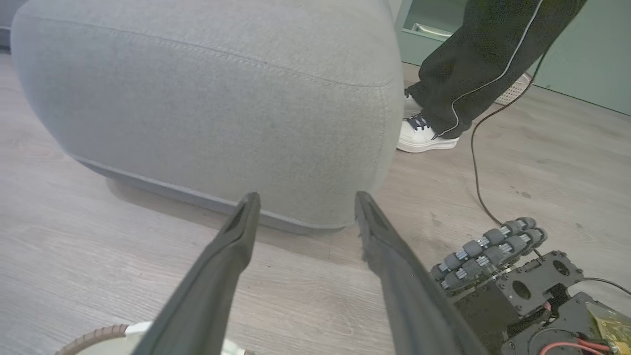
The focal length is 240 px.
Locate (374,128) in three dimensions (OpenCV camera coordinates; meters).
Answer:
(0.071, -0.049, 0.279)

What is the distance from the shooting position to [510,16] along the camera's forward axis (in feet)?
1.591

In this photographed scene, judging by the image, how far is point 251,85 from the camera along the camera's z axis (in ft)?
0.839

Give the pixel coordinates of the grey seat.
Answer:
(221, 99)

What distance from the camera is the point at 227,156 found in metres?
0.310

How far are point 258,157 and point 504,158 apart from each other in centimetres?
94.5

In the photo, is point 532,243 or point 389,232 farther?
point 532,243

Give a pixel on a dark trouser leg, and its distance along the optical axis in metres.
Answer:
(473, 59), 0.595 metres

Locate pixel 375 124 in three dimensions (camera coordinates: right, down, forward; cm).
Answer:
(7.1, -5.2, 27.7)

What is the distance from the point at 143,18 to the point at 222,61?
0.110 meters

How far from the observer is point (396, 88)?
30.0 cm

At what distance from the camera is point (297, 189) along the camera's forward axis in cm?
32.3

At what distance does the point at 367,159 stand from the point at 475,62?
527 mm

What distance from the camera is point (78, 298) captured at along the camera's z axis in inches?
13.84

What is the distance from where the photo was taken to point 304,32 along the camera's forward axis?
0.277 meters

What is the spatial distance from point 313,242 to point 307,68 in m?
0.342

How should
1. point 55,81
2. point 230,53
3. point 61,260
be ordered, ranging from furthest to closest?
1. point 61,260
2. point 55,81
3. point 230,53

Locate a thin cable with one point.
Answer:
(474, 162)

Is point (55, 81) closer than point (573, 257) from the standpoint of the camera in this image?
Yes

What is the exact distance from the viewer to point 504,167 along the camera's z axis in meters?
0.816
